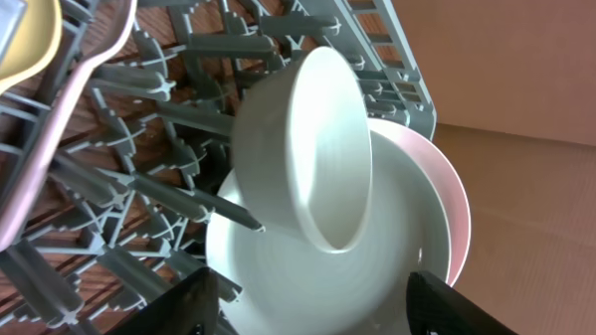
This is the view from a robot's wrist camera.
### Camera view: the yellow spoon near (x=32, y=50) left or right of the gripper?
In this image, the yellow spoon near (x=32, y=50) sits on the gripper's left.

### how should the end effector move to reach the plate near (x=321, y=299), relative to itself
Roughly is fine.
The end effector reaches the plate near (x=321, y=299) with its fingertips after moving 1 centimeter to the right, 13 centimeters down and 11 centimeters forward.

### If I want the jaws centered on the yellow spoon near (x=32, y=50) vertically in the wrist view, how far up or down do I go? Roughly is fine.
For the arm to point straight at the yellow spoon near (x=32, y=50), its up/down shift in the gripper's own frame is 6 centimeters up.

